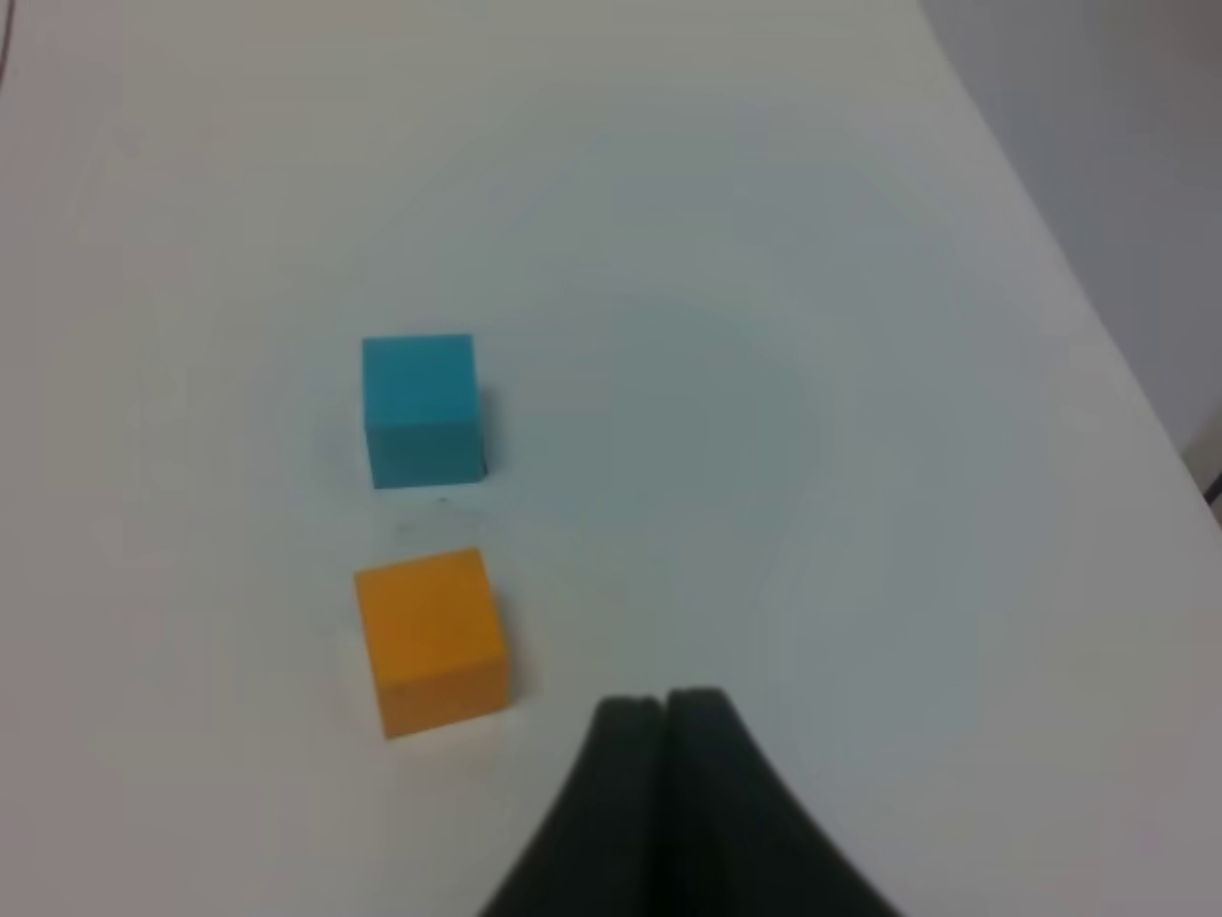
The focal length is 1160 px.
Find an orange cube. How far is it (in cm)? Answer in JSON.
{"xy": [434, 640], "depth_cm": 35.4}
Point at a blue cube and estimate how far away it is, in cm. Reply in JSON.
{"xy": [422, 409], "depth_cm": 41.2}
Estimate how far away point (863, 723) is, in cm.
39.6
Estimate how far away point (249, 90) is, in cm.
57.8
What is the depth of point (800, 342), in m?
0.506
